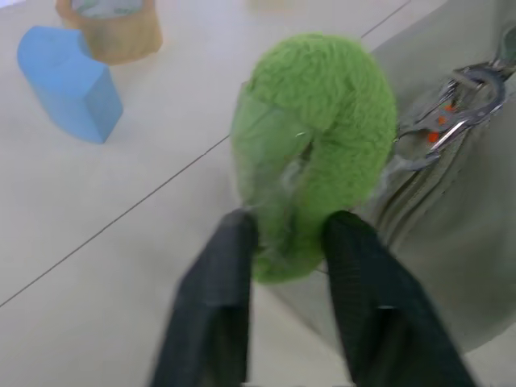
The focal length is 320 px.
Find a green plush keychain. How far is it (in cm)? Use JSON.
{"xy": [314, 128], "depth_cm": 7.9}
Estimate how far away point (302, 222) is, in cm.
9.1
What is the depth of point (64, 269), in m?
0.207
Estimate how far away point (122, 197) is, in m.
0.248
